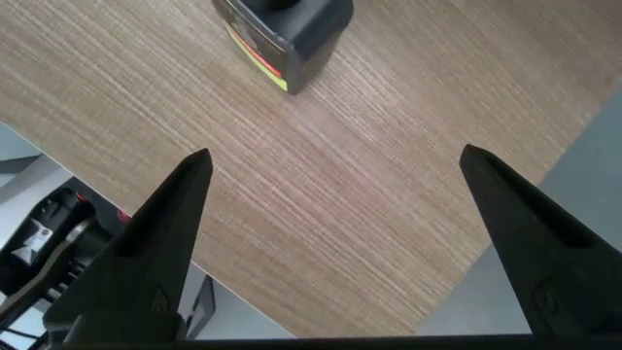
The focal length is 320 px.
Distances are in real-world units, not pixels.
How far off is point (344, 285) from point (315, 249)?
0.034 metres

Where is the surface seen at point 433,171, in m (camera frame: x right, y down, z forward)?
(0.087, -0.002, 0.223)

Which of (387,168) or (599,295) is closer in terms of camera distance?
(599,295)

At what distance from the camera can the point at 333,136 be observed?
0.216 m

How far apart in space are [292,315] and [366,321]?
55 millimetres

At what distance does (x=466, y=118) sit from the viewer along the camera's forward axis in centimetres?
22.2

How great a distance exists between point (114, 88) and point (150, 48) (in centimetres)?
3.5

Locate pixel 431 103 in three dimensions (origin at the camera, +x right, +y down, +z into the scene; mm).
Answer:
(84, -49, 219)

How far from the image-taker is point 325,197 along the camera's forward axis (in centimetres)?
21.9

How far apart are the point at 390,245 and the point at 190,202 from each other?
162 millimetres

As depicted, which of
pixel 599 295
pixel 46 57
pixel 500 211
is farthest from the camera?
pixel 46 57

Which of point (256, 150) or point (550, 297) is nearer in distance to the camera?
point (550, 297)

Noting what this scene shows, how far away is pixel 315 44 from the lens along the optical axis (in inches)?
4.66

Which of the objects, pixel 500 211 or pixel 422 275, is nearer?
pixel 500 211

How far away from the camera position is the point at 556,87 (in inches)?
8.85

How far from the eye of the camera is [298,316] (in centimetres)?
22.5

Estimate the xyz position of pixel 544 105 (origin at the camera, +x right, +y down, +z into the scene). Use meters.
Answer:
(0.168, -0.050, 0.225)

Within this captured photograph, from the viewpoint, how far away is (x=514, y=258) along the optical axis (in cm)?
9.1

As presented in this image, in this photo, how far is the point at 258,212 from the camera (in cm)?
21.6

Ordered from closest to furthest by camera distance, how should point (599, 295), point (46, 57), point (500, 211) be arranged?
point (599, 295)
point (500, 211)
point (46, 57)

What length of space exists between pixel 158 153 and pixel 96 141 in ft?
0.131

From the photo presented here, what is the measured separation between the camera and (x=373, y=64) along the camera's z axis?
0.702 feet

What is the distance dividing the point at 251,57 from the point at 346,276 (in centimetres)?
16.1
